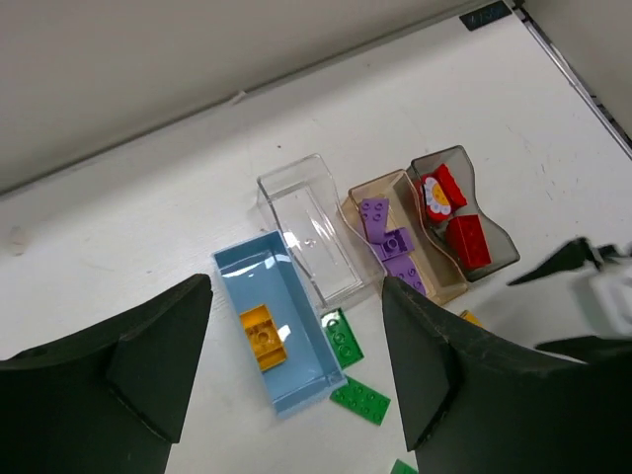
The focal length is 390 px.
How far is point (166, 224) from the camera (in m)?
0.450
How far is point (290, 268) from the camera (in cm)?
41.0
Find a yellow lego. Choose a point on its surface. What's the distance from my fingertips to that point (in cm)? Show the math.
Where the fingertips would meet: pixel (294, 284), depth ~ 14.9 cm
Yellow lego: pixel (262, 336), depth ~ 39.9 cm
Forward = object depth - fingertip depth = 39.9 - 14.9 = 25.0 cm
Right of the fingertips ~ -4.2 cm
Down from the fingertips ~ 8.1 cm
Total distance = sqrt(forward**2 + right**2 + down**2) = sqrt(25.0**2 + (-4.2)**2 + 8.1**2) = 26.6 cm
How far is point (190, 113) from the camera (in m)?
0.497
